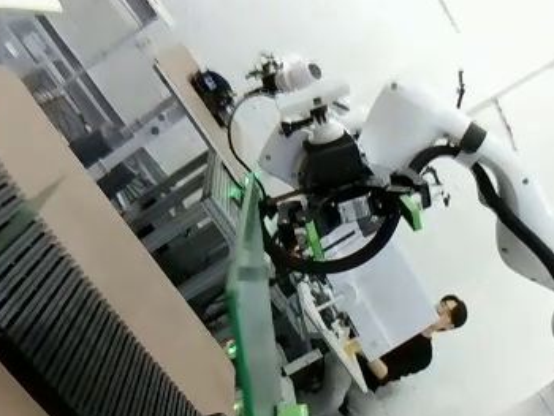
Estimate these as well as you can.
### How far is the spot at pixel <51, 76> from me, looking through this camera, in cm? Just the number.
355.9

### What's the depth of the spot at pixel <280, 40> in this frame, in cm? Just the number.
383.5

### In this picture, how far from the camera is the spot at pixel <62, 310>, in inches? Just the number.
19.6

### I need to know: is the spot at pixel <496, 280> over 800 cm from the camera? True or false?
false

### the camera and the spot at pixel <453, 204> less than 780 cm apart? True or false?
true

